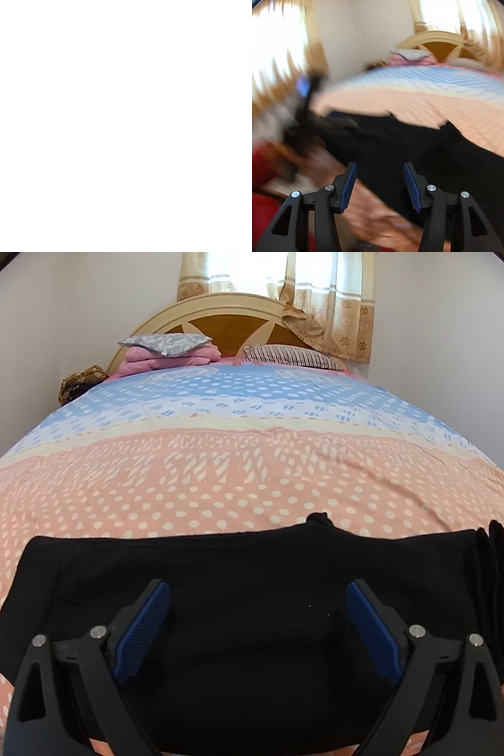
| the wooden headboard near (232, 330) camera distance | 137.0cm |
| pixel (322, 358) depth from viewpoint | 129.4cm |
| Distance (the folded pink blanket near (147, 364), the wooden headboard near (232, 330)) | 72.2cm |
| distance from camera to pixel (64, 457) | 31.2cm |
| the folded pink blanket near (147, 364) z-depth | 104.8cm |
| distance camera to pixel (402, 403) | 76.9cm |
